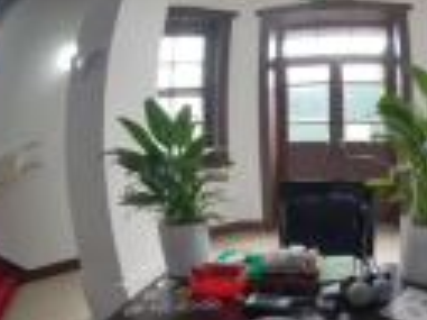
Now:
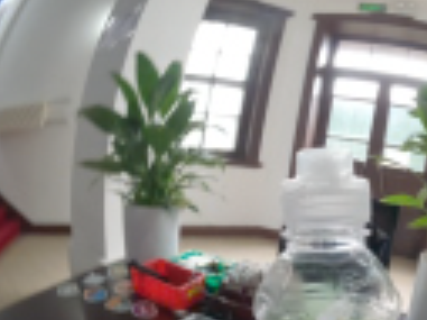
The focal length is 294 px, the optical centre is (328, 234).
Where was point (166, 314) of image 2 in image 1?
[229, 302]
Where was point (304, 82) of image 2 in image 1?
[259, 77]
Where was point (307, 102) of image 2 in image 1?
[265, 96]
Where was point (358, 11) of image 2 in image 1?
[299, 1]
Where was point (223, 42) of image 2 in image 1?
[174, 53]
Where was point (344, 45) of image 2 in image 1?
[290, 34]
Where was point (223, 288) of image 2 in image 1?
[264, 272]
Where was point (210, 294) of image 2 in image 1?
[257, 279]
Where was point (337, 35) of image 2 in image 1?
[283, 26]
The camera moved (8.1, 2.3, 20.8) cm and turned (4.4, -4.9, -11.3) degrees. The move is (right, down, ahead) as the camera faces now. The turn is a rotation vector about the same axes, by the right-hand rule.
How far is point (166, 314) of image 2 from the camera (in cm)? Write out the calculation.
In image 1: (229, 302)
Lens distortion: too large to triangulate
Estimated depth ≈ 46.1 cm
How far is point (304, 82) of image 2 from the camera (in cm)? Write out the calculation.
In image 1: (259, 77)
Lens distortion: too large to triangulate
Estimated depth ≈ 311.6 cm
